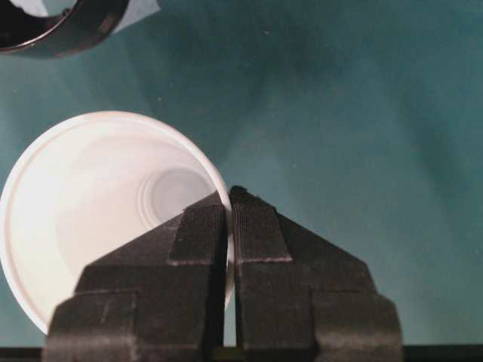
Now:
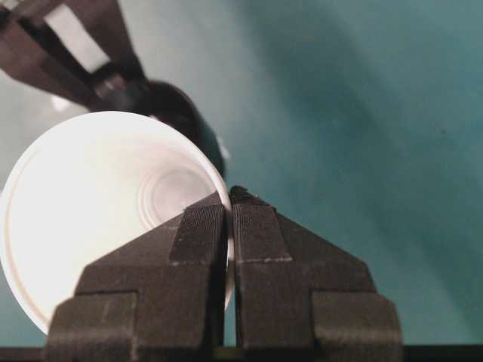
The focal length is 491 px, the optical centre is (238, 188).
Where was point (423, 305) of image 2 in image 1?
[423, 257]
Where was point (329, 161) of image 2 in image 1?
[321, 41]
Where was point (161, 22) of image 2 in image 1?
out of view
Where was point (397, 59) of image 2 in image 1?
out of view
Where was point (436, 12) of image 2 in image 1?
out of view
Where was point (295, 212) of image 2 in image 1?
[262, 116]
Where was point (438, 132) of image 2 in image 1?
out of view
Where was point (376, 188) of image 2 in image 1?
[386, 90]
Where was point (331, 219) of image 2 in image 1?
[314, 131]
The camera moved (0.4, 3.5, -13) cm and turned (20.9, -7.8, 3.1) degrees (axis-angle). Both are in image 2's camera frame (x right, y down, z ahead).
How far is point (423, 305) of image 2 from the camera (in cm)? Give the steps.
Same point in image 1: (423, 257)
Lens distortion: small
Without the rotation = (423, 257) rotated by (-20.9, 7.8, -3.1) degrees = (546, 457)
Disparity in y = 457 - 305 = 152 px
Pixels from centre = 457 - 188 = 269 px
Depth = (focal length * move down - pixels from centre * move ahead) / disparity = (491 * 3.5 - 269 * (-13)) / 152 = (1718.5 - (-3497)) / 152 = 5215.5 / 152 = 34.3 cm
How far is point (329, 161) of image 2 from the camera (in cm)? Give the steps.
Same point in image 1: (321, 41)
Lens distortion: small
Without the rotation = (321, 41) rotated by (-20.9, 7.8, -3.1) degrees = (384, 217)
Disparity in y = 217 - 161 = 56 px
Pixels from centre = 217 - 188 = 29 px
Depth = (focal length * move down - pixels from centre * move ahead) / disparity = (491 * 3.5 - 29 * (-13)) / 56 = (1718.5 - (-377)) / 56 = 2095.5 / 56 = 37.4 cm
